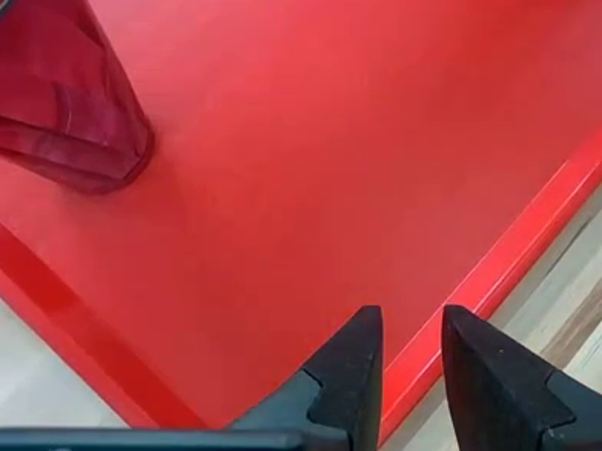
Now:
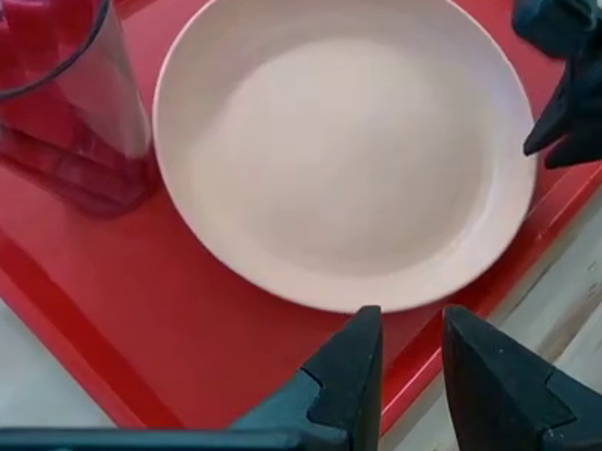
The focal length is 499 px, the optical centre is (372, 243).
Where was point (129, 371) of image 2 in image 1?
[133, 359]
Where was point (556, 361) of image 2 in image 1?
[597, 327]
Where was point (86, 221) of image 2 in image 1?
[77, 200]
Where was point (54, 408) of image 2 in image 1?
[59, 400]
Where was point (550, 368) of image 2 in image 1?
on the gripper
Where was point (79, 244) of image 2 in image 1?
[71, 225]
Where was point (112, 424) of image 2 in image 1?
[120, 414]
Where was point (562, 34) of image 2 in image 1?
moved
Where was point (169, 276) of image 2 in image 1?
[169, 255]
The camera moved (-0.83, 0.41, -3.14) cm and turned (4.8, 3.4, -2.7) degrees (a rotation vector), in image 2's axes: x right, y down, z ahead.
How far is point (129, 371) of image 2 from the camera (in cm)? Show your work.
Match in image 1: (133, 359)
Lens distortion: small
Corrected for the turn = (133, 359) rotated by (-4.8, -3.4, 2.7) degrees = (83, 396)
Parallax in x = 83 - 129 = -46 px
Pixels from centre = 83 - 372 = -289 px
Depth = (focal length * move right - pixels from centre * move ahead) / parallax = (499 * (-0.83) - (-289) * (-3.14)) / (-46) = (-414.17 - 907.46) / (-46) = -1321.63 / (-46) = 28.7 cm
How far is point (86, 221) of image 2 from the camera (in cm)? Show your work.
Match in image 1: (77, 200)
Lens distortion: small
Corrected for the turn = (77, 200) rotated by (-4.8, -3.4, 2.7) degrees = (39, 226)
Parallax in x = 39 - 86 = -47 px
Pixels from centre = 39 - 372 = -333 px
Depth = (focal length * move right - pixels from centre * move ahead) / parallax = (499 * (-0.83) - (-333) * (-3.14)) / (-47) = (-414.17 - 1045.62) / (-47) = -1459.79 / (-47) = 31.1 cm
